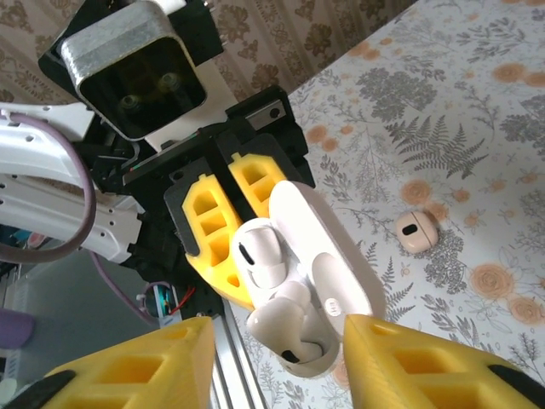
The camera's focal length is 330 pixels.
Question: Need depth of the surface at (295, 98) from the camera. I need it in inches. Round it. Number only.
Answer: 27

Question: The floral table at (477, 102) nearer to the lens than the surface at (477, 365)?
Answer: no

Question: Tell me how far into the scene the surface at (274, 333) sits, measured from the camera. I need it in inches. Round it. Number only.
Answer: 4

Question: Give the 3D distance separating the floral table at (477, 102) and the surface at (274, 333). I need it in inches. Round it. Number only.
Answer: 21

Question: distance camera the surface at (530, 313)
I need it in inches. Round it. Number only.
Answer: 14

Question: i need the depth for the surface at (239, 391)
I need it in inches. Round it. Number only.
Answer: 17

